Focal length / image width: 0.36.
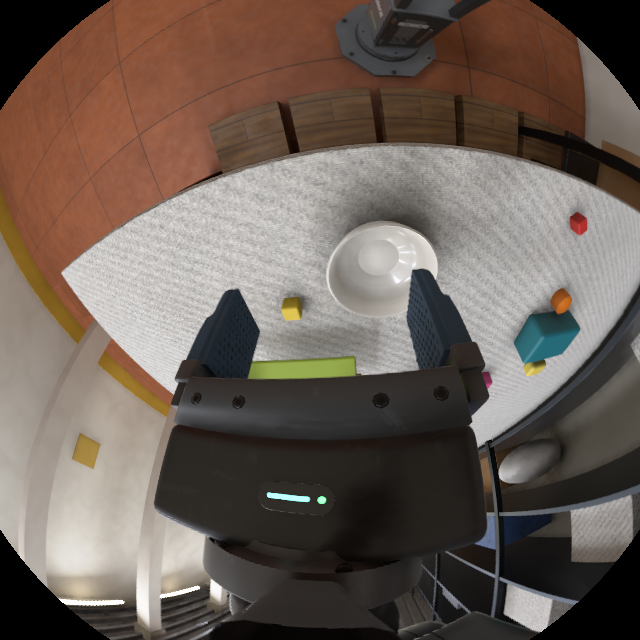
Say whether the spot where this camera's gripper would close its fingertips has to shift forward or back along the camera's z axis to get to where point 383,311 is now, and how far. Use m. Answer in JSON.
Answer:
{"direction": "forward", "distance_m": 0.140}

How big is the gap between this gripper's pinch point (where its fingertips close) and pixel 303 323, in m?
0.224

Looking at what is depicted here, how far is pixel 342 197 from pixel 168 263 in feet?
0.830

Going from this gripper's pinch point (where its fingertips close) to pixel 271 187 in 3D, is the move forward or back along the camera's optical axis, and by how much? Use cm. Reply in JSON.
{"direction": "forward", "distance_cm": 7.5}

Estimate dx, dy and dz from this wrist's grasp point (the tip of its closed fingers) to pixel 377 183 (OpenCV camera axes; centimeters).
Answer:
(5.4, -12.7, 6.7)

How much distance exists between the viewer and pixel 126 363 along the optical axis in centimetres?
234.8

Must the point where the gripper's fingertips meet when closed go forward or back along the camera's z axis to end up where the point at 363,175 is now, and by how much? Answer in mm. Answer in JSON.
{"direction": "forward", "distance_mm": 62}

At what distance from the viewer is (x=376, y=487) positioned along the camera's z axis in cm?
4.3

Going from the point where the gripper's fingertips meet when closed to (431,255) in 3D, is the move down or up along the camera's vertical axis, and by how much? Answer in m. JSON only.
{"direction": "up", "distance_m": 0.056}

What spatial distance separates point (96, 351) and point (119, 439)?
168.0cm

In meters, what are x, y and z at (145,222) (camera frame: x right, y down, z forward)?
(-0.232, -0.130, 0.226)

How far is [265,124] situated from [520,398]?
55.98 inches

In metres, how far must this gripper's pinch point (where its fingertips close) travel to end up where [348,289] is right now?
0.146

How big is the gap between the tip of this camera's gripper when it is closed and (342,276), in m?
0.140

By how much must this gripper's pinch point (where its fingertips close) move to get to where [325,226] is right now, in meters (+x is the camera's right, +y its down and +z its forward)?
(0.002, -0.093, 0.107)

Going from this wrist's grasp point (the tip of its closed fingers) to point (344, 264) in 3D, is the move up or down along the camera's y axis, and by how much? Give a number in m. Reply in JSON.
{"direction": "up", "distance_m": 0.054}

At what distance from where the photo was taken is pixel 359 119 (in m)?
0.617

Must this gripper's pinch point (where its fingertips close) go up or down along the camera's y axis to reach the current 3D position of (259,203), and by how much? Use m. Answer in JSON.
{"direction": "up", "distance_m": 0.115}

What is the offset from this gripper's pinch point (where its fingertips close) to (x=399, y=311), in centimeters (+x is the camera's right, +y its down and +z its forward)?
(9.1, -0.1, 13.2)

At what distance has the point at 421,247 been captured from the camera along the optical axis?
0.221 meters
